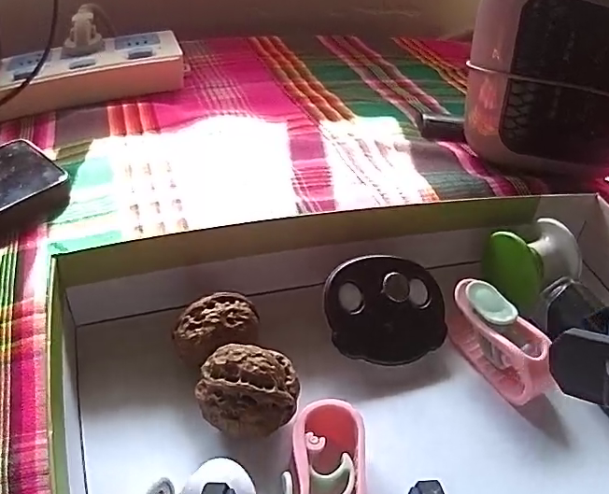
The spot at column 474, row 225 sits 23.9 centimetres from the camera.
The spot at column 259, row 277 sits 21.8 centimetres from the camera.
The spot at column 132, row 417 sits 17.4 centimetres from the camera.
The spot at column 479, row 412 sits 18.6 centimetres from the camera.
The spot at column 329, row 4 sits 54.6 centimetres from the camera.
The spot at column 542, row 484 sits 16.4 centimetres from the camera.
